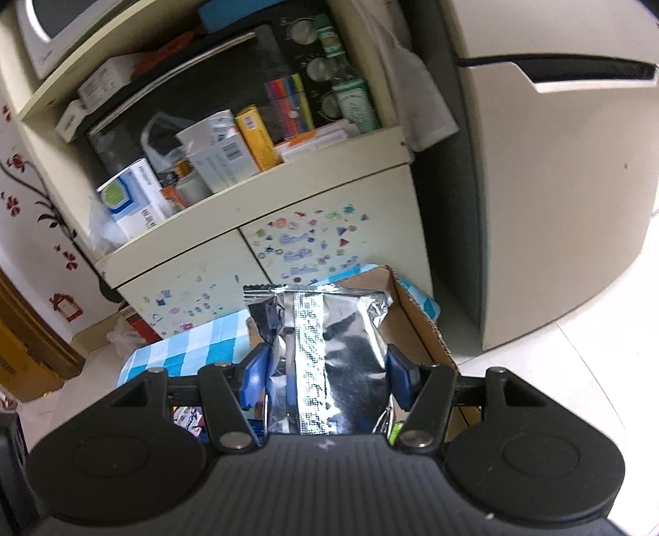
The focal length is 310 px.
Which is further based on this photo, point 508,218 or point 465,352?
point 465,352

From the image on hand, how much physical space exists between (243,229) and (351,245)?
0.553 feet

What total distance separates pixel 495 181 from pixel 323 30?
1.019 ft

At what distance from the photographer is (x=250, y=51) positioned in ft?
1.16

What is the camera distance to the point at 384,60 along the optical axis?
12.89 inches

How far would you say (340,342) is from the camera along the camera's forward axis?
0.12m

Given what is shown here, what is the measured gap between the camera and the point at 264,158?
402 mm

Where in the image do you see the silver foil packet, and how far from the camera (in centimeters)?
[330,350], 11.6 centimeters

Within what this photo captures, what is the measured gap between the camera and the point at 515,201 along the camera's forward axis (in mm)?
353

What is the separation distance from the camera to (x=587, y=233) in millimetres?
408

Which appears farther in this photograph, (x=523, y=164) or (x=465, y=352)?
(x=465, y=352)

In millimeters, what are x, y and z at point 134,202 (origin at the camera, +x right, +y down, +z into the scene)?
(-302, -121, 404)

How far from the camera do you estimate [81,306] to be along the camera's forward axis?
3.362 feet

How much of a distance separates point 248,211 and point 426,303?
0.36 metres

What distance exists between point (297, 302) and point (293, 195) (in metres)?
0.32

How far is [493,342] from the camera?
0.56 m

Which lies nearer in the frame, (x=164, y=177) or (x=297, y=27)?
(x=297, y=27)

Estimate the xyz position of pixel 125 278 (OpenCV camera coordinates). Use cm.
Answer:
(-34.7, -0.2, 44.9)
